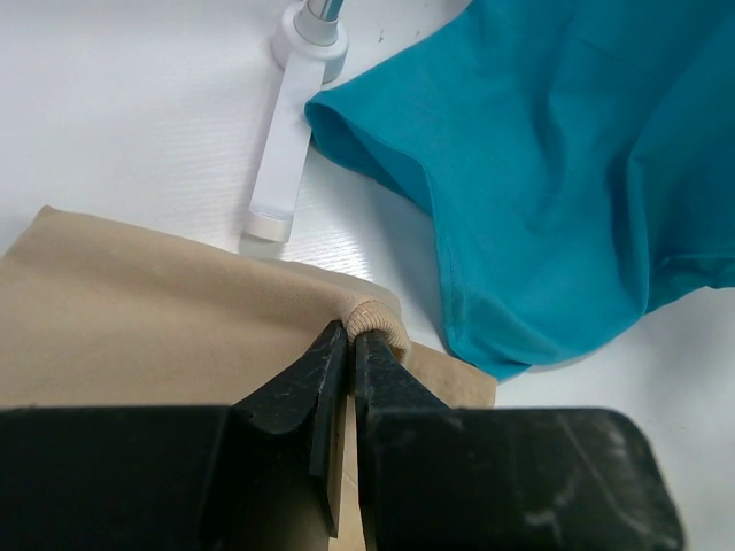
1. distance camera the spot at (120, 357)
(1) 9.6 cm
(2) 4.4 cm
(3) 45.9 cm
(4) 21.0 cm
4
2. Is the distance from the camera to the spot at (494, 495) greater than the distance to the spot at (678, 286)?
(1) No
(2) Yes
1
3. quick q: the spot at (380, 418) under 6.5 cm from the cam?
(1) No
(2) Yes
2
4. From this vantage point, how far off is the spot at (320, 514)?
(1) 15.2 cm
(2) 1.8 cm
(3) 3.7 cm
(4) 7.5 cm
4
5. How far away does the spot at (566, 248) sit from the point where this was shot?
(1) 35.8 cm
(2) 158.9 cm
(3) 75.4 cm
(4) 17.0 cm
1
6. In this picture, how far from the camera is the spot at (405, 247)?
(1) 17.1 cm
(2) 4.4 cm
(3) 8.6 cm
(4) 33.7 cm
4
